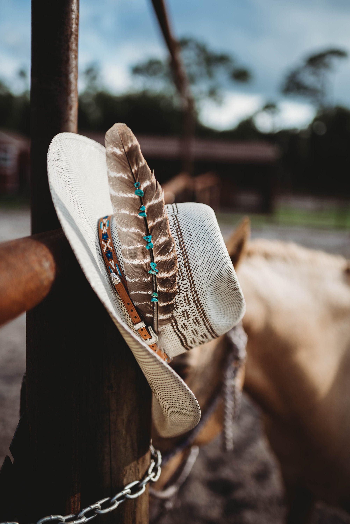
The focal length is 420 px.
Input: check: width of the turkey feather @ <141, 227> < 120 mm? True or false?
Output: True
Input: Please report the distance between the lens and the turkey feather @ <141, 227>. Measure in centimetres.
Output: About 43.8 cm
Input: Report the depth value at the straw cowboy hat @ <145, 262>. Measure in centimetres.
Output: About 44.7 cm
